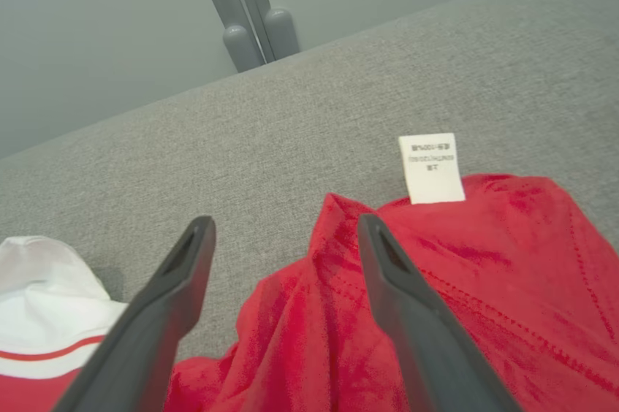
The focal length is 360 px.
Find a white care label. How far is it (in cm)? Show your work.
Location: (429, 149)
Edge pixels: (426, 134), (437, 201)
Apparent size = √((437 − 426)² + (201 − 134)²) = 68 px
Real size ≈ 3.1 cm
Distance from the camera = focal length × real size ÷ apparent size = 360 × 3.1 ÷ 68 = 16.4 cm
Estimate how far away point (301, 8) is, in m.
0.527
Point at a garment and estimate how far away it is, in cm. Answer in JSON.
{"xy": [299, 397], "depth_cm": 12.0}
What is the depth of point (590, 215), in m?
0.157
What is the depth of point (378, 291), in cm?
8.5
